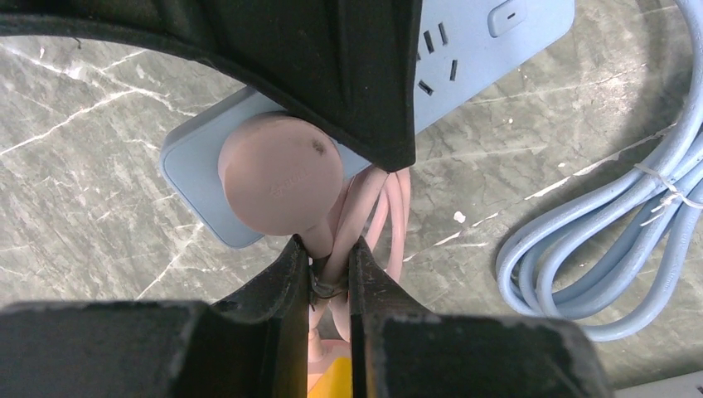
Checking: how far is the point at 100,82 from my camera right now (cm)? Round it. -> about 25 centimetres
depth of the point at 85,220
I need it in cm. Round it. -> about 28 centimetres
How much further from the camera does the point at 110,254 appear to be than the point at 417,268 (cm)? Round it. -> about 6 centimetres
What's the z-distance of the point at 153,211 from the camera (cm)? Round it. -> about 27 centimetres
Looking at this photo, what's the depth of the point at 551,270 (cm)? Round it. -> about 19 centimetres
depth of the point at 661,122
I need it in cm. Round it. -> about 18 centimetres
What is the direct line distance between the point at 417,268 and the point at 661,122 (cm)? Round it. -> about 15 centimetres
How far would I have to move to get from the point at 153,211 to the point at 110,254 in a straight line (cm)? Round it. -> about 6 centimetres
